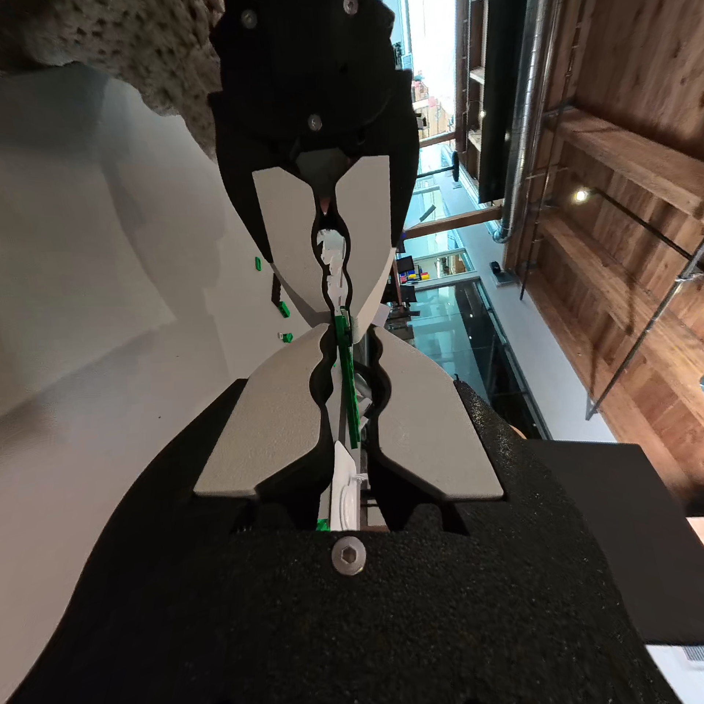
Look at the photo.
Operator: Under 0.09 meters from the camera, the spot at pixel (125, 397)?
Robot: no
Operator: Looking at this photo, what's the depth of the spot at pixel (536, 410)? Give it in m. Number only.
Robot: 4.05
Operator: How far away does the spot at pixel (82, 354) sit from the point where this was shot? Give it in m. Number only.
Robot: 0.16
Operator: What is the depth value of the spot at pixel (559, 210)? Give it in m. Number only.
Robot: 4.52
